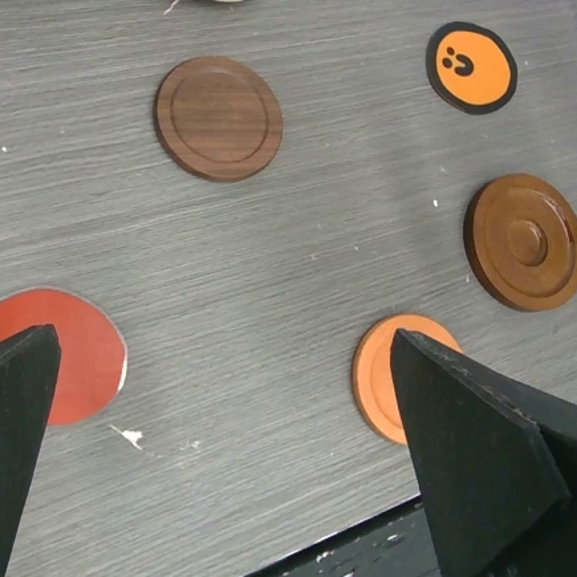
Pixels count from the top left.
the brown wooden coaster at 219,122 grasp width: 88 mm
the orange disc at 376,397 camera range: 382 mm
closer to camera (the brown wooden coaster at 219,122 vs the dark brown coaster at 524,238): the brown wooden coaster
